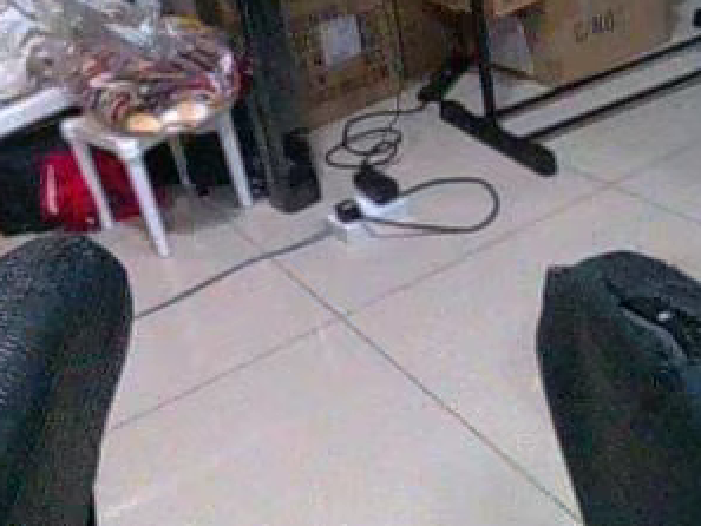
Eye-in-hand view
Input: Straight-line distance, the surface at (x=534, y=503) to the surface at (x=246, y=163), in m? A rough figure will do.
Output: About 0.97 m.
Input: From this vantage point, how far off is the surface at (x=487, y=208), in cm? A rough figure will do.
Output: It's roughly 173 cm from the lens.
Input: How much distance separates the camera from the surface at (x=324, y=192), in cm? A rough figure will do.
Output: Depth: 190 cm.
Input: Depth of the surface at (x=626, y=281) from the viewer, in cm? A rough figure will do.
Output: The surface at (x=626, y=281) sits about 9 cm away.
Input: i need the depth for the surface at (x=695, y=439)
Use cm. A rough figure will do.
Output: Maybe 7 cm.
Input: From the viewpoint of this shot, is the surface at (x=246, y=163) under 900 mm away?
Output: No
